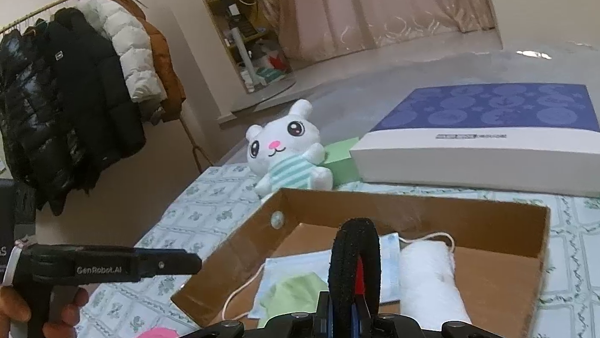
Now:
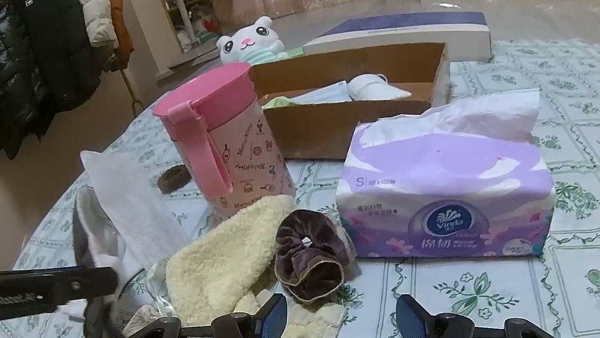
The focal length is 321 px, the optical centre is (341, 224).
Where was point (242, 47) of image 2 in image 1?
[270, 153]
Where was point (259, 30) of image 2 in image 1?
[291, 127]
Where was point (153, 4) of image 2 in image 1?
[212, 40]
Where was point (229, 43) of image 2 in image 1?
[255, 143]
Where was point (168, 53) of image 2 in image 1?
[230, 94]
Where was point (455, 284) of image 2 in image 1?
out of view
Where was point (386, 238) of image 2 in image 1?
out of view
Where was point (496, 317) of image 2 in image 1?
out of view
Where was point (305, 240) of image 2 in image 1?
out of view
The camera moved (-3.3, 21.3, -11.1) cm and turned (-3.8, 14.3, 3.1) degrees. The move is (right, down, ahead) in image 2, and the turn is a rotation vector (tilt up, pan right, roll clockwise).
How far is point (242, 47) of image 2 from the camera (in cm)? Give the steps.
In image 1: (270, 153)
Lens distortion: too large to triangulate
Estimated depth ~ 52.8 cm
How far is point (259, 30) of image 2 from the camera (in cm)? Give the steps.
In image 1: (291, 127)
Lens distortion: too large to triangulate
Estimated depth ~ 53.4 cm
